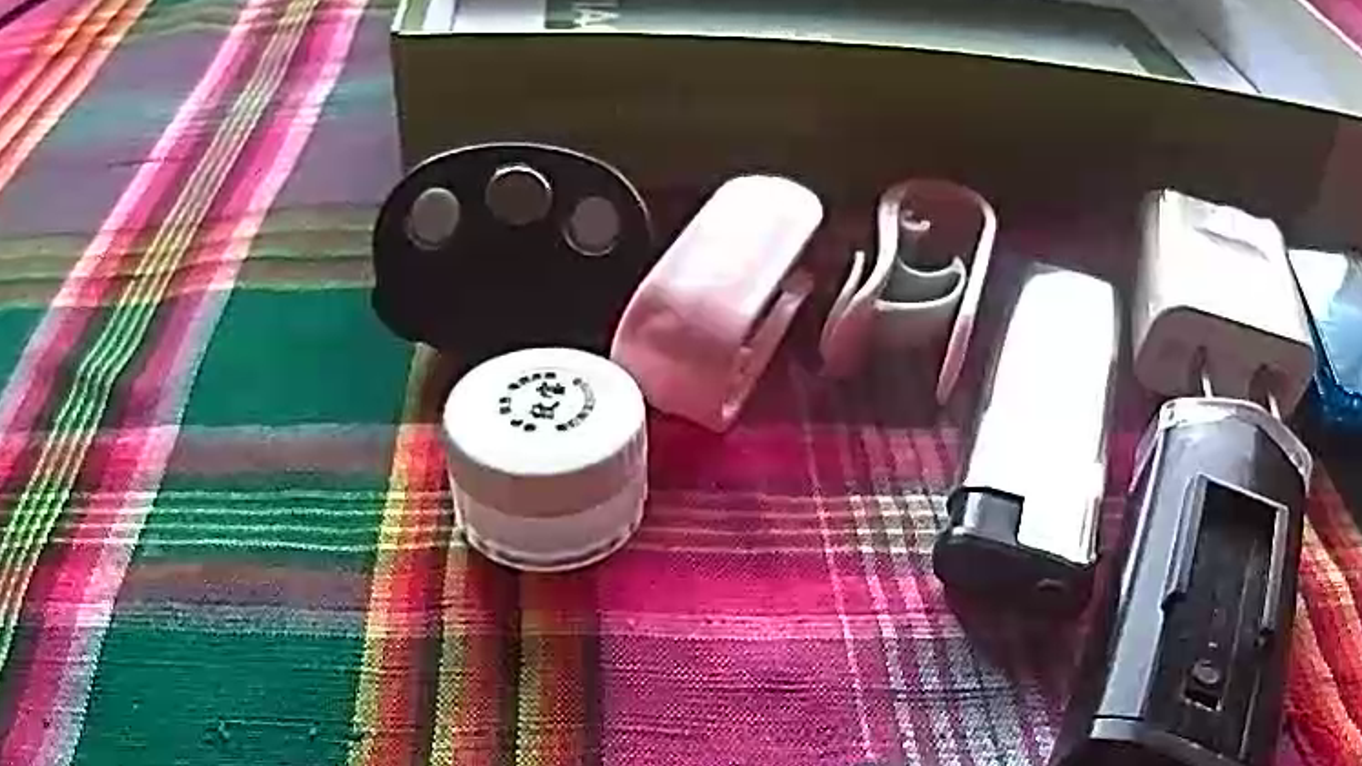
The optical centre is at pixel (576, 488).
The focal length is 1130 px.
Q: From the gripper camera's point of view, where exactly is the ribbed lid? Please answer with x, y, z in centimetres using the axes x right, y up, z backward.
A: (-0.5, 0.6, -14.1)
